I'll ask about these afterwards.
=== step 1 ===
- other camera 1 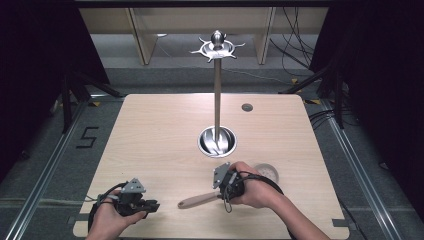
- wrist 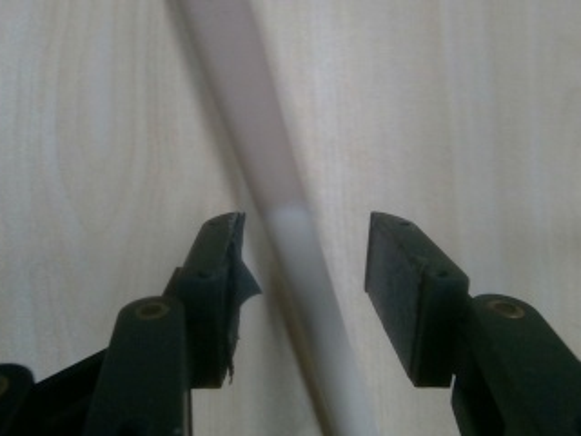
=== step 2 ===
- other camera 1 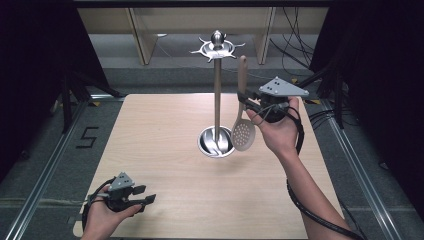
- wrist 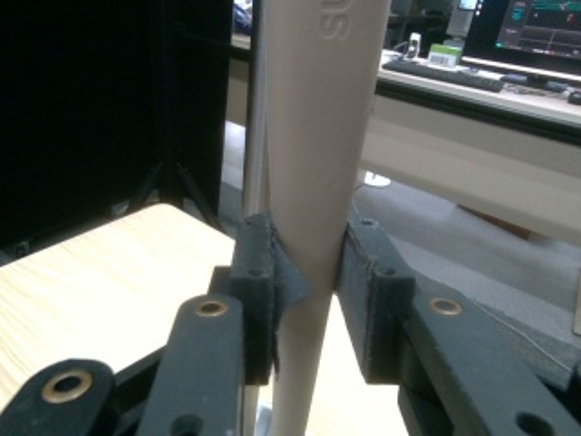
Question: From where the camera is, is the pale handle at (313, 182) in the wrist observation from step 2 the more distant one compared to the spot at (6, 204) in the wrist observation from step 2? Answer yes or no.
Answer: no

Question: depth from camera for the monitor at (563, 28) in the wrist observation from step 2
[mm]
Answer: 1644 mm

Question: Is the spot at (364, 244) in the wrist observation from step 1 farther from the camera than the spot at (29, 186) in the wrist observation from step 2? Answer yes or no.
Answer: no

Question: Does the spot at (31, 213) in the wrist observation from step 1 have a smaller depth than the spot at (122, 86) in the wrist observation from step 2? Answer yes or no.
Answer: yes

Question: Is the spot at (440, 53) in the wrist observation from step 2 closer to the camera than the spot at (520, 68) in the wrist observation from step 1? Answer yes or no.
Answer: no

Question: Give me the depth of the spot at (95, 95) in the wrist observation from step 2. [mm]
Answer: 1181 mm

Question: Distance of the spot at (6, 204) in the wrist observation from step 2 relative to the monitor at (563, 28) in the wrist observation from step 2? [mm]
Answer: 2141 mm

